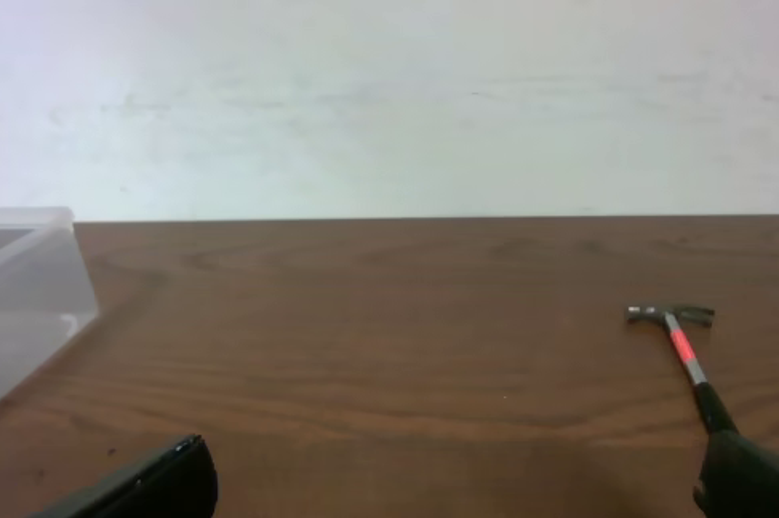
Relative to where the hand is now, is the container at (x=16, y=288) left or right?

left

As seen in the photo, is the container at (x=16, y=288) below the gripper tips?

no

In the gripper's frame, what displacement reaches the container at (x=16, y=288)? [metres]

left by 0.312 m, down by 0.084 m and forward by 0.261 m

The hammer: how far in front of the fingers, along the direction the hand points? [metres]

0.294 m

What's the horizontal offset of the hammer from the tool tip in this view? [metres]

right by 0.173 m

